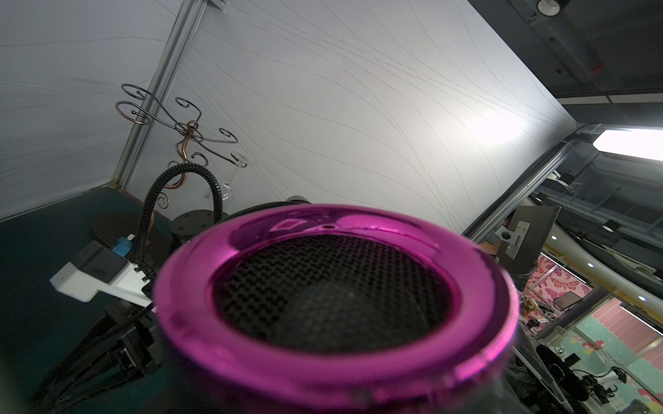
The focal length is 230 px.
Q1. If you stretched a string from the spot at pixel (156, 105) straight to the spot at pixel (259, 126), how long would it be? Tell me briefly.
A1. Roughly 286 mm.

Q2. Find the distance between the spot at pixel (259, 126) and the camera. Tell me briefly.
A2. I'd estimate 686 mm.

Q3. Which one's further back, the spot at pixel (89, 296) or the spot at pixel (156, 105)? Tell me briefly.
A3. The spot at pixel (156, 105) is the farther one.

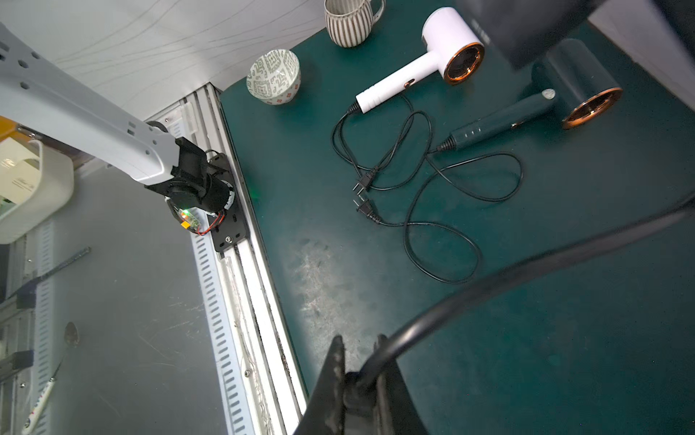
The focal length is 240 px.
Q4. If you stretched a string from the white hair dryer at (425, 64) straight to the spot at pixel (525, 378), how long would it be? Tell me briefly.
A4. Roughly 495 mm.

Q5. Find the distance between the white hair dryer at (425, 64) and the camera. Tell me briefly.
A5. I'd estimate 459 mm.

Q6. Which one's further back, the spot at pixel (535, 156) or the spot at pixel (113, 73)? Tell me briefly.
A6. The spot at pixel (113, 73) is the farther one.

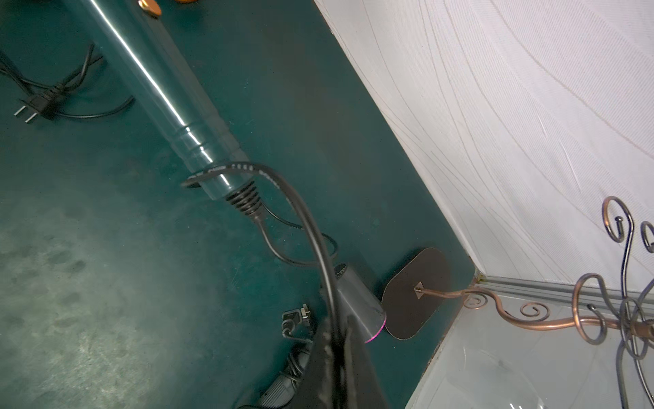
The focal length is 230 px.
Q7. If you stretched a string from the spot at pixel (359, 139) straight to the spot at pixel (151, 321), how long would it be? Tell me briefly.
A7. Roughly 478 mm.

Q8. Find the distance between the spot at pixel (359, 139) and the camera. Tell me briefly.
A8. I'd estimate 535 mm.

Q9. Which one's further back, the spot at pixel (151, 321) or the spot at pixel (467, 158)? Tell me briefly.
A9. The spot at pixel (467, 158) is the farther one.

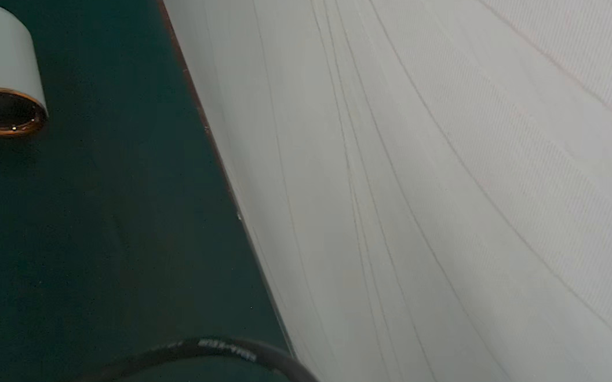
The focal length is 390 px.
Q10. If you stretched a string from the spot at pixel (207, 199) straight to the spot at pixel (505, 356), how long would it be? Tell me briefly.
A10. Roughly 448 mm.

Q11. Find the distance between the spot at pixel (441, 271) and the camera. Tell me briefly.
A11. I'd estimate 409 mm.

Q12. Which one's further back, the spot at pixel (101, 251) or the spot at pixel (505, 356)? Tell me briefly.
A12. The spot at pixel (101, 251) is the farther one.

